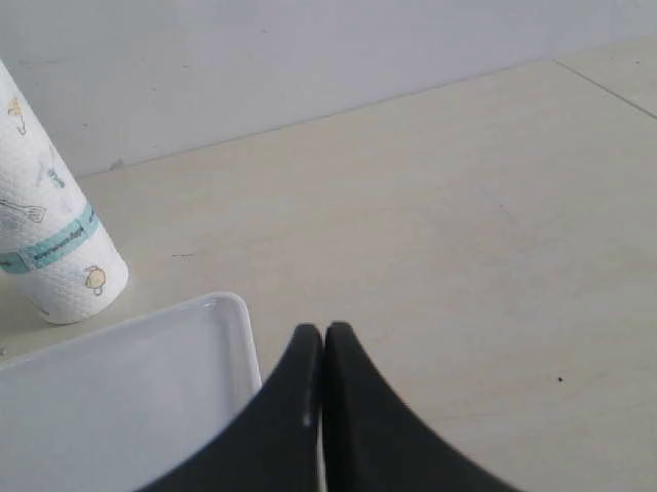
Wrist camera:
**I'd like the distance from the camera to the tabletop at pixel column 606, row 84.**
575 mm.

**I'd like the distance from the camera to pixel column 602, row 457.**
252 mm.

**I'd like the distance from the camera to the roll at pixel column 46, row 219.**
382 mm.

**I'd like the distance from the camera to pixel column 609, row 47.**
658 mm.

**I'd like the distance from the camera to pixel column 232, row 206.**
529 mm.

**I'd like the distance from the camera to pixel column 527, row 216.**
416 mm.

